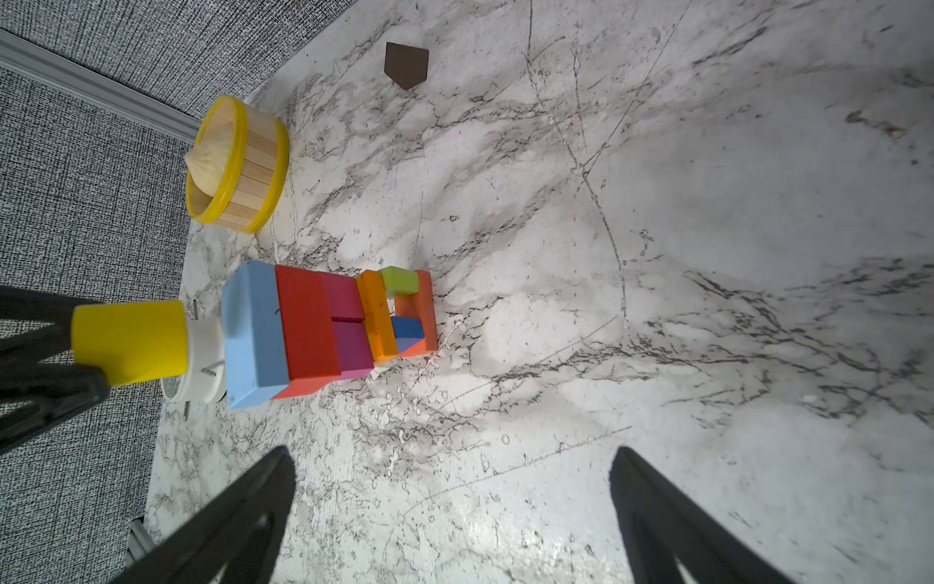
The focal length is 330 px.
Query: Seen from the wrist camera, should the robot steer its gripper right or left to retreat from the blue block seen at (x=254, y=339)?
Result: right
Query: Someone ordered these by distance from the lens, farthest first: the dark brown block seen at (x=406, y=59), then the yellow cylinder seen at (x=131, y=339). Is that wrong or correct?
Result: correct
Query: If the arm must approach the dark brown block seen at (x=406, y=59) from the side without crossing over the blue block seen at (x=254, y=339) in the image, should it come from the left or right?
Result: right
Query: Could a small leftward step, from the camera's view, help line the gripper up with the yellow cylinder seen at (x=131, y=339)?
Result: yes
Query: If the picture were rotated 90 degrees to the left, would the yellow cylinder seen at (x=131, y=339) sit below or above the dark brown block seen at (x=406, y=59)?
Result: below
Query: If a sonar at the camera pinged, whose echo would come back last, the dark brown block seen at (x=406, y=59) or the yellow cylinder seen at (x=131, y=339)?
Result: the dark brown block
